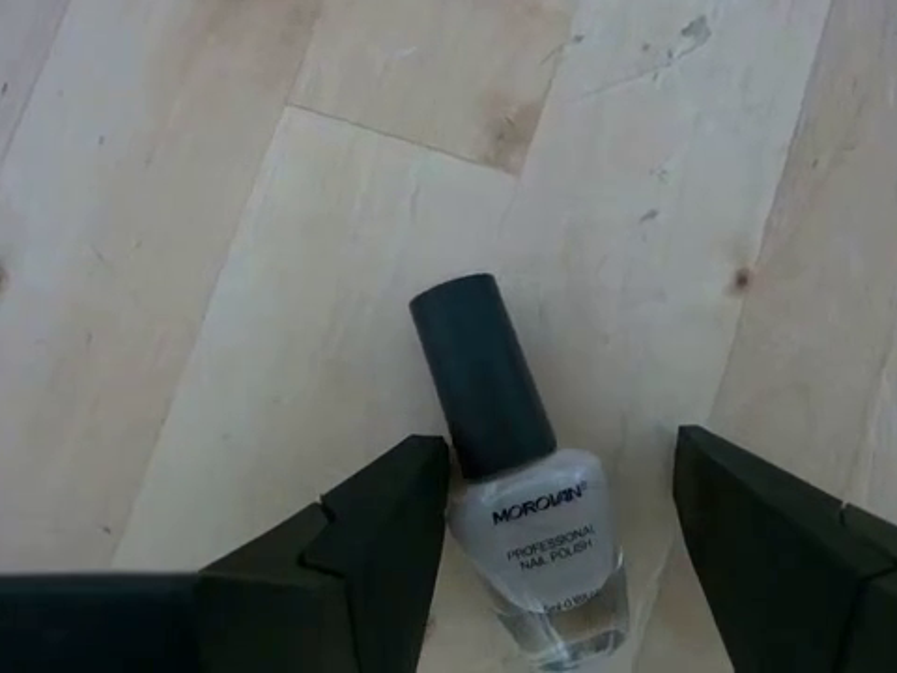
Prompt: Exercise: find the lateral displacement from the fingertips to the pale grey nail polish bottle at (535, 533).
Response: Should be 0.5cm to the left.

